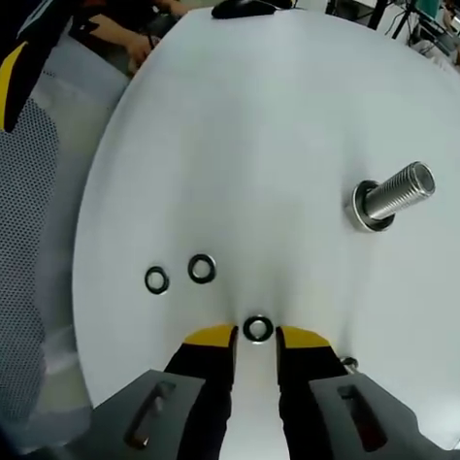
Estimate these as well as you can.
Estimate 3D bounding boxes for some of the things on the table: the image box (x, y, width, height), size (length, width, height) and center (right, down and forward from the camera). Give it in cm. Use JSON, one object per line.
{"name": "silver metal bolt", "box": [345, 162, 90, 70], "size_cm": [3.3, 3.0, 6.6], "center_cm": [8.6, -1.7, 9.4]}

